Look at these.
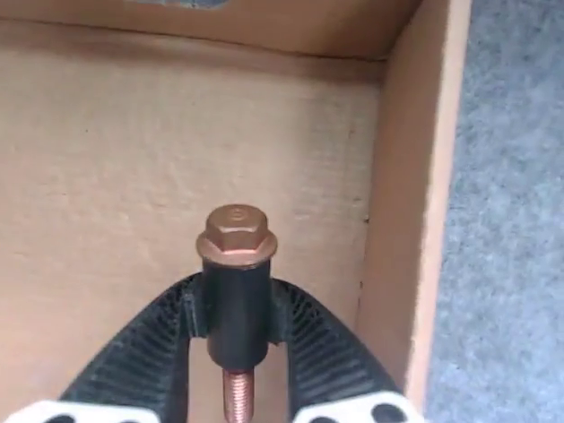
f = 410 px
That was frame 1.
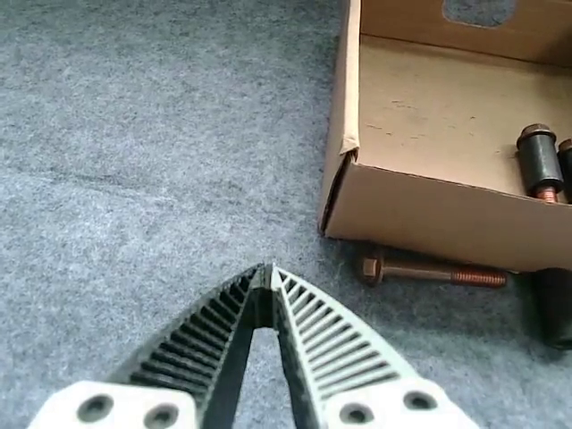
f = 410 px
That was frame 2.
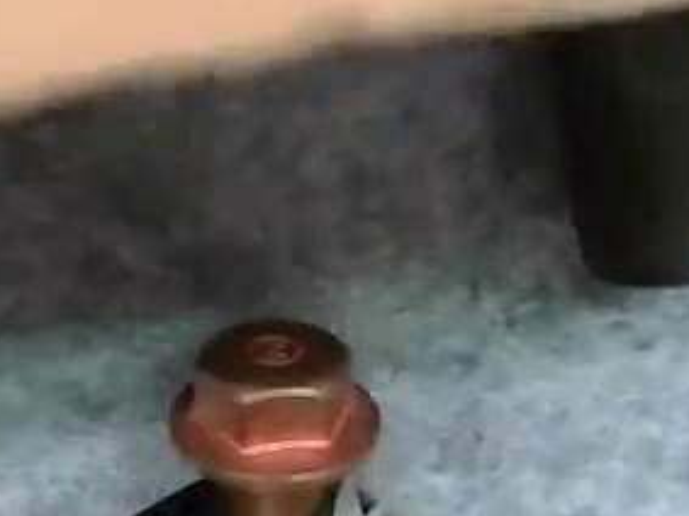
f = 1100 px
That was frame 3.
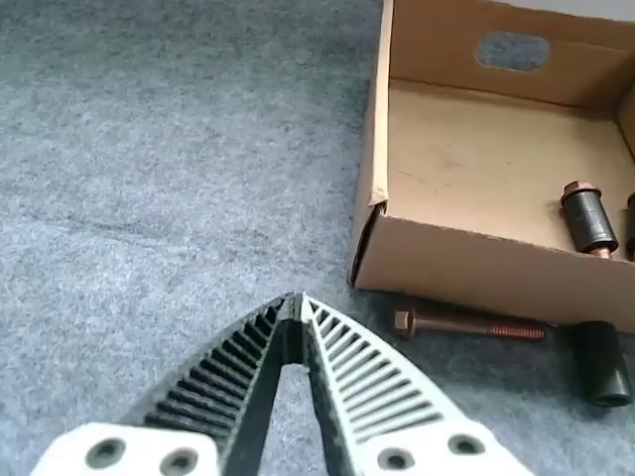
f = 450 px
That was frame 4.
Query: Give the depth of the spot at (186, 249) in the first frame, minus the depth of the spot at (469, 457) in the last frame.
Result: 101 mm
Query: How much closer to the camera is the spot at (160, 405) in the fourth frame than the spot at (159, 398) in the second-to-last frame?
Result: 32 mm
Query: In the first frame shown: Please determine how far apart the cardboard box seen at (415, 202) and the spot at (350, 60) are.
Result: 89 mm
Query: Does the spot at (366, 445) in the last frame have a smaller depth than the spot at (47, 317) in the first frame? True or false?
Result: true
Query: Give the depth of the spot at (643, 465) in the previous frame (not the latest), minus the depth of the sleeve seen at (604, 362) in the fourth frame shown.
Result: -62 mm
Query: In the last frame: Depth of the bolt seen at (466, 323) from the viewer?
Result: 187 mm
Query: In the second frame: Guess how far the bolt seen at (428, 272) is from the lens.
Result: 175 mm
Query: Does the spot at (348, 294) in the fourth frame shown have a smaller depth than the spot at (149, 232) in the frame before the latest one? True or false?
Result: false
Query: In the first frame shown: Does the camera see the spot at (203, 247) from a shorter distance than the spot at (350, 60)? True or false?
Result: true
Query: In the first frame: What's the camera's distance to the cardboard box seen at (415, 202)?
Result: 108 mm
